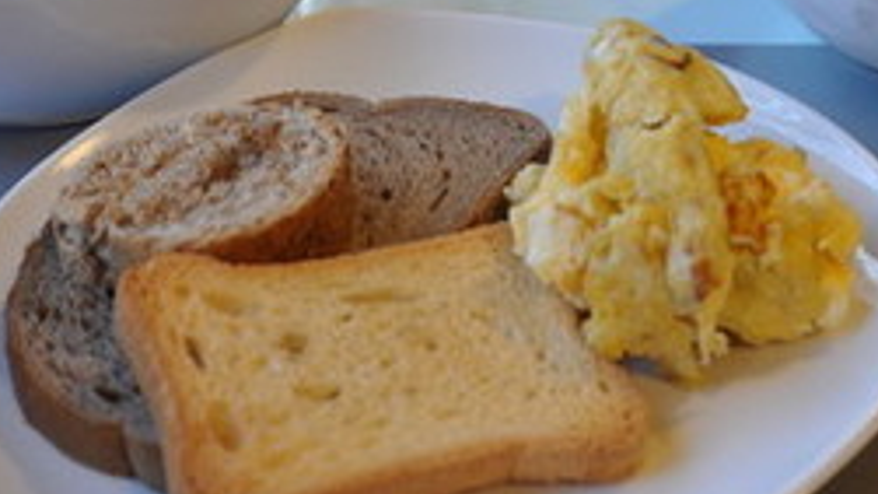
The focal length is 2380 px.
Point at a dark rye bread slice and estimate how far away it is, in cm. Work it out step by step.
Location: (379, 211)
Edges: (15, 366), (505, 106)
Apparent size = sqrt((505 - 15)^2 + (366 - 106)^2) = 555 px
True size: about 12.2 cm
Distance from the camera = focal length * true size / apparent size = 2380 * 12.2 / 555 = 52.3 cm
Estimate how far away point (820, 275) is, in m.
0.504
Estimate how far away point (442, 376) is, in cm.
49.2
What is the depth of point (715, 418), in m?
0.488
